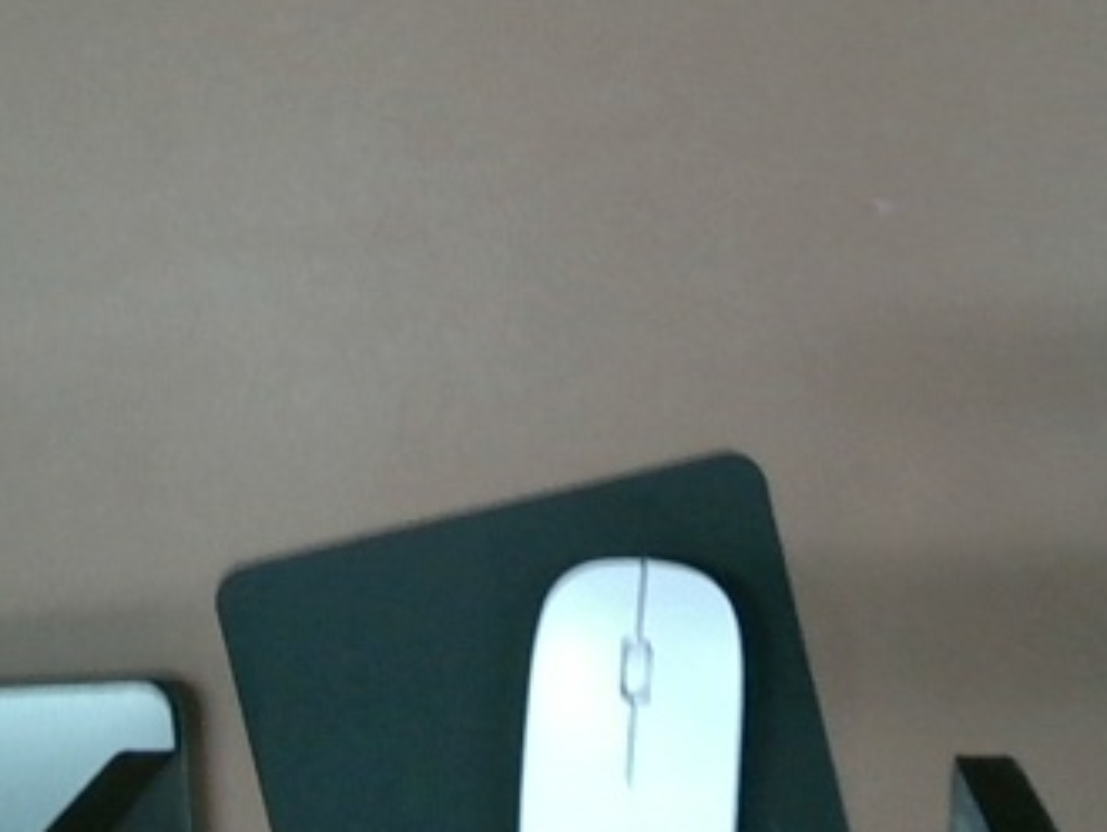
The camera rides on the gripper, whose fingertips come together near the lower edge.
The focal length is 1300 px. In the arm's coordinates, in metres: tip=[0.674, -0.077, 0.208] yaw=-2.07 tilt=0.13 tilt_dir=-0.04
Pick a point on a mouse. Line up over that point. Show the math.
Mouse: at (632, 686)
Where the gripper would land: (654, 580)
Gap right in the image: about -0.006 m
Gap up in the image: about -0.028 m
Image right, in the arm's axes = (cos(yaw), sin(yaw)) = (cos(-2.07), sin(-2.07)) = (-0.479, -0.878)
Image up, in the arm's axes = (-sin(yaw), cos(yaw)) = (0.878, -0.479)
Move = gap right * image right + gap up * image up = -0.006 * (-0.479, -0.878) + (-0.028) * (0.878, -0.479) = (-0.022, 0.019) m
Goal = tip + move = (0.674, -0.077) + (-0.022, 0.019) = (0.652, -0.058) m
Length of the move = sqrt((-0.022)^2 + 0.019^2) = 0.029 m
Lined up already (within 0.02 m)? 0.029 >= 0.02, so no
